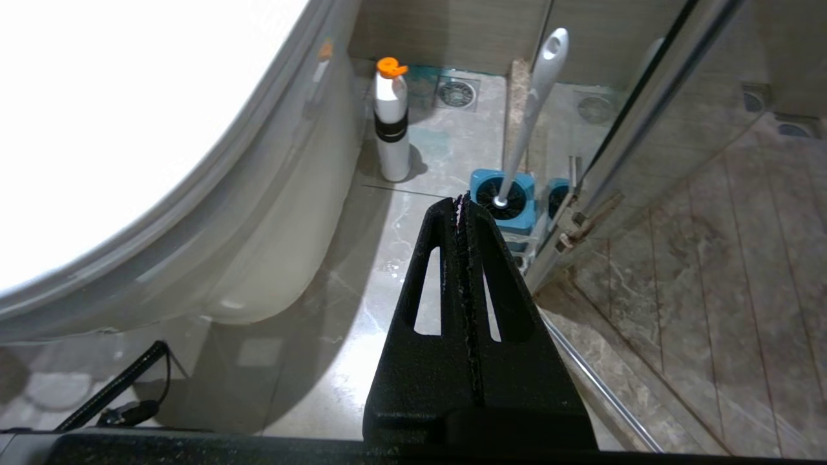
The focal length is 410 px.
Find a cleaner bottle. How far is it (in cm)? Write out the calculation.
Position in the image: (391, 88)
Opposite edges: (375, 120), (408, 118)
Apparent size = √((408 - 375)² + (120 - 118)²) = 33 px
True size ≈ 5.5 cm
Depth = focal length · true size / apparent size = 410 · 5.5 / 33 = 68.3 cm
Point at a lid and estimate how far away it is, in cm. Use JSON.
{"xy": [130, 79], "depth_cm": 37.2}
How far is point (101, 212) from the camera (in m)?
0.311
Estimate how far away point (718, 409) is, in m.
0.625
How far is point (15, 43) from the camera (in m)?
0.396
